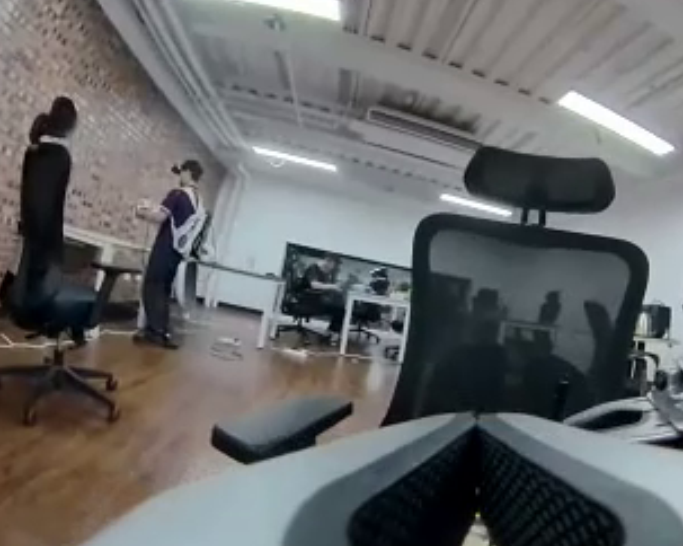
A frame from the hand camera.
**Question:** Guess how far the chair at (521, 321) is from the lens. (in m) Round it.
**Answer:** 0.61 meters

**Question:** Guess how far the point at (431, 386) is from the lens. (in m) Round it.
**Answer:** 0.62 meters

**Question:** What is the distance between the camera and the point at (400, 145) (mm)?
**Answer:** 3939 millimeters

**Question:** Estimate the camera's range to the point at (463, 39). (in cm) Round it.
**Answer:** 229 centimeters

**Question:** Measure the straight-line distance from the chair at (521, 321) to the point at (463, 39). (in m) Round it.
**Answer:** 2.68 meters

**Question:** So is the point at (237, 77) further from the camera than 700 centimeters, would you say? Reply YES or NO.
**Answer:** NO

